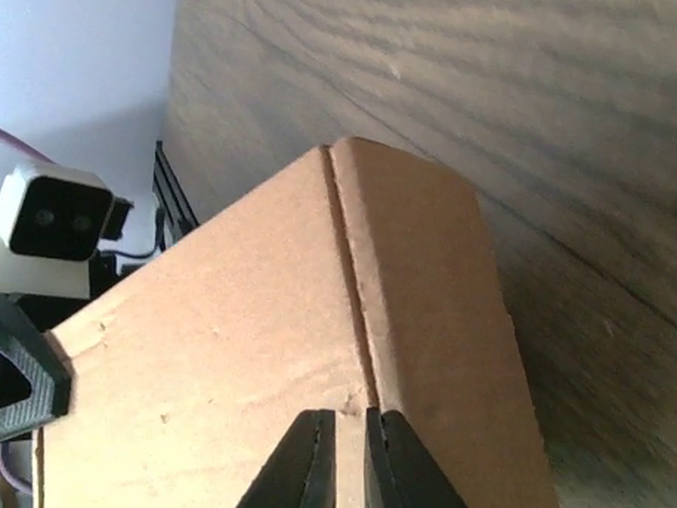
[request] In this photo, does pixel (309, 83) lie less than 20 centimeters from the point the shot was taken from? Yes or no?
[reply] no
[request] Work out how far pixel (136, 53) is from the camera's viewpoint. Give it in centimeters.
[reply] 68.1 centimeters
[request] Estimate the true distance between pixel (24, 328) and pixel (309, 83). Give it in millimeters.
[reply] 180 millimeters
